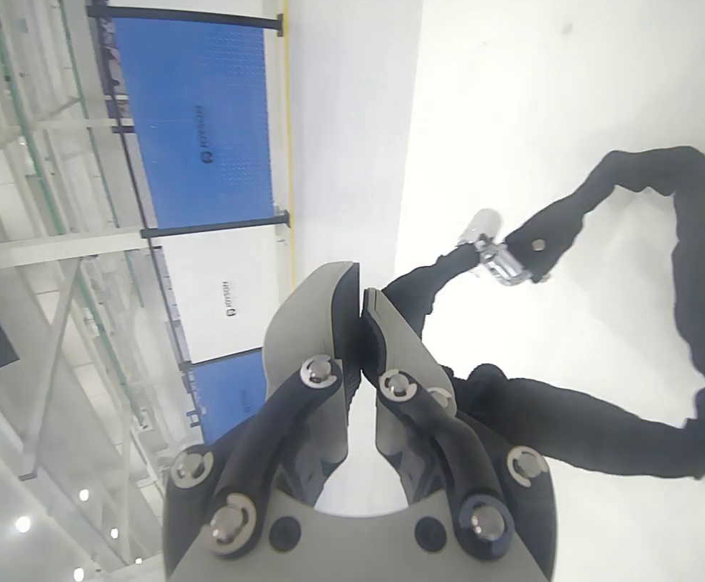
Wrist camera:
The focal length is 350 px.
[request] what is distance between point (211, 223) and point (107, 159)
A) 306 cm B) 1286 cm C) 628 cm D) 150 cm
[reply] D
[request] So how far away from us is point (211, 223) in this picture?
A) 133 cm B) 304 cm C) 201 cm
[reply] B
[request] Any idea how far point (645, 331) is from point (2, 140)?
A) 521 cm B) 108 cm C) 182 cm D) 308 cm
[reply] A
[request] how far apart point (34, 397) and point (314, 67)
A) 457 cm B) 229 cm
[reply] A
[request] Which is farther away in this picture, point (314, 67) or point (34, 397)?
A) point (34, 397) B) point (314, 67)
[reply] A
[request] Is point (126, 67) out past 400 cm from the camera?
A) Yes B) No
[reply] B
